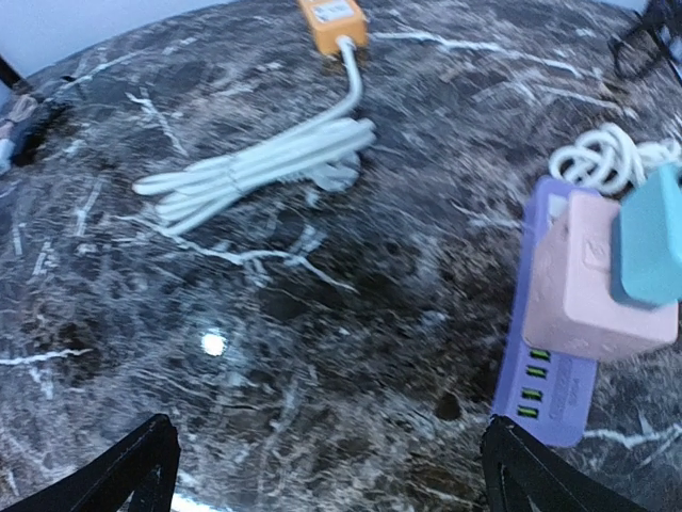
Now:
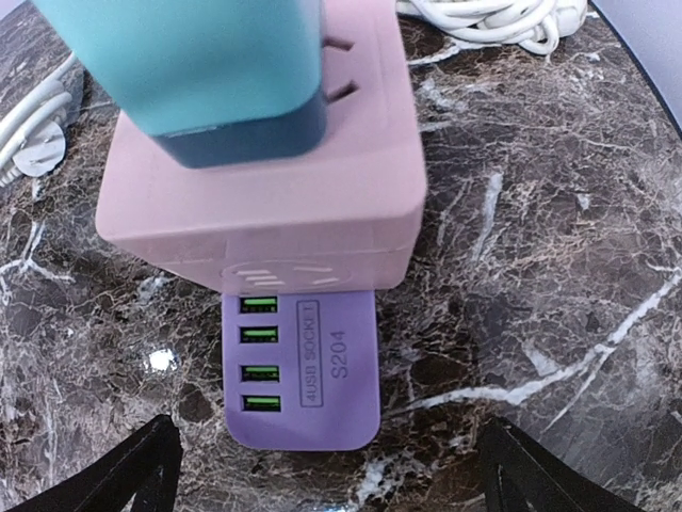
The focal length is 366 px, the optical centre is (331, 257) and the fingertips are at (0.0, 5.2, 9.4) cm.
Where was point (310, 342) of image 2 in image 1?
[562, 382]
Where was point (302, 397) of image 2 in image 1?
[550, 413]
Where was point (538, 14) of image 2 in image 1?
out of view
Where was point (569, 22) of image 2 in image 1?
out of view
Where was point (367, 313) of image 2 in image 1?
[591, 373]
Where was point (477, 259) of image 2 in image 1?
[630, 356]
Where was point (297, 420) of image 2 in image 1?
[544, 425]
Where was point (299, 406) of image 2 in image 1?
[548, 418]
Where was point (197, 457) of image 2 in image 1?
[436, 445]
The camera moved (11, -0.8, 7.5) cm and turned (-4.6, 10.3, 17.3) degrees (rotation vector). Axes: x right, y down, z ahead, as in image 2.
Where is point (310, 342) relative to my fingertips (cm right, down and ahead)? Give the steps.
Match in image 1: (562, 382)
Lens distortion: too large to triangulate
Depth ≈ 10.8 cm
Right of the camera = (x - centre x) · depth / focal length = (310 - 331) · 10.8 / 366 = -0.6 cm
Down from the camera = (y - centre y) · depth / focal length = (342 - 257) · 10.8 / 366 = 2.5 cm
From the fingertips = (right, down, depth) - fingertips = (-0.6, 2.5, 10.8) - (0.0, 5.2, 9.4) = (-0.6, -2.7, 1.4) cm
If I closed now, would that point be between the fingertips? no
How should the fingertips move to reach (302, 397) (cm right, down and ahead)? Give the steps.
Match in image 1: (550, 413)
Lens distortion: too large to triangulate
Depth ≈ 10.5 cm
Right of the camera ≈ -0.9 cm
Down from the camera ≈ 4.2 cm
From the fingertips = (right, down, depth) - fingertips = (-0.9, 4.2, 10.5) - (0.0, 5.2, 9.4) = (-0.9, -1.0, 1.1) cm
If I closed now, would that point be between the fingertips? maybe
